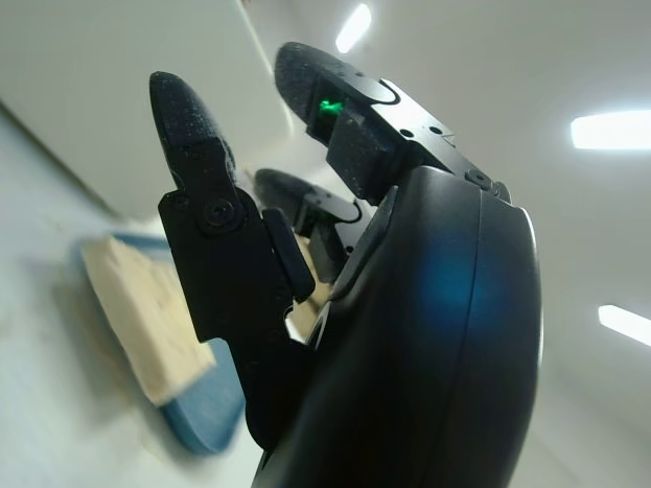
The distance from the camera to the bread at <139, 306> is 17 centimetres.
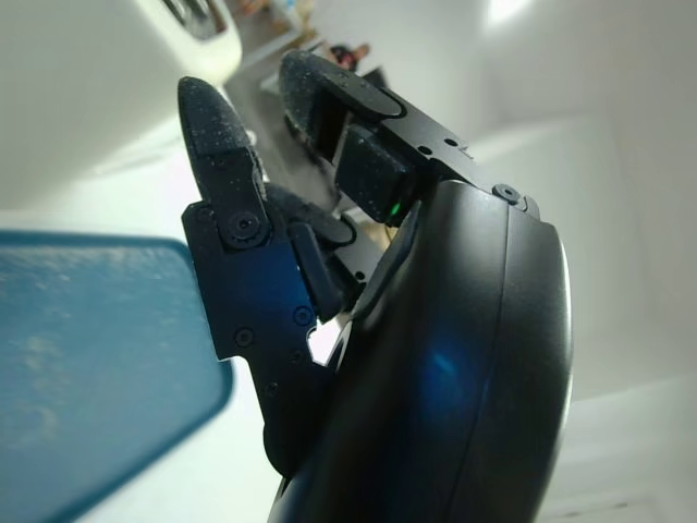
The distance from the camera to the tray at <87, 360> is 21 centimetres.
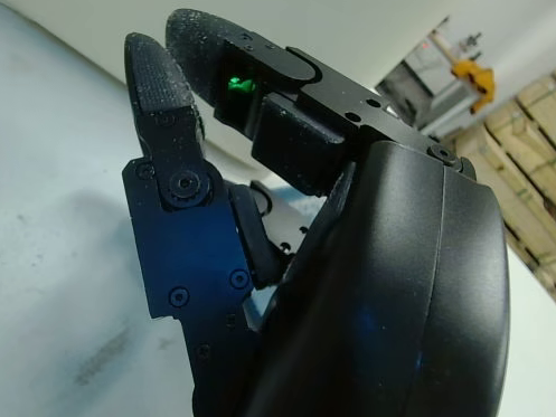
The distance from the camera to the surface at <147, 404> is 11 centimetres.
